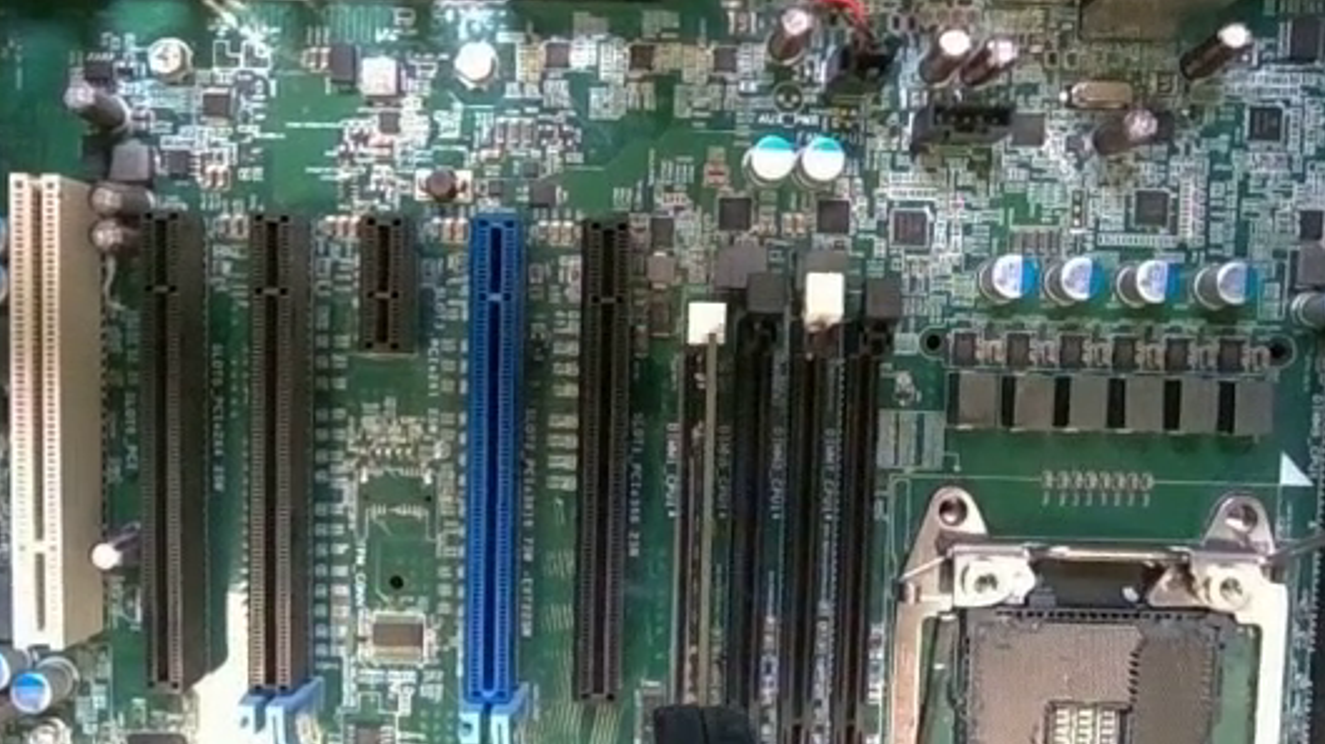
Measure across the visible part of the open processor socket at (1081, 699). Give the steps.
Real size ≈ 7.6 cm
Endpoints: (894, 692), (1281, 708)
Size in pixels = sqrt((1281 - 894)^2 + (708 - 692)^2) = 387 px
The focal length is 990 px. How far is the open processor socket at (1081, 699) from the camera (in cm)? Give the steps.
Distance from the camera = focal length * real size / size in pixels = 990 * 7.6 / 387 = 19.4 cm
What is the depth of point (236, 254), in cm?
18.9
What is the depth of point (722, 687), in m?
0.191
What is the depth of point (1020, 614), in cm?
18.9
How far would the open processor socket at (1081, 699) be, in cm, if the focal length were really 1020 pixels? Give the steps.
Distance from the camera = focal length * real size / size in pixels = 1020 * 7.6 / 387 = 20.0 cm
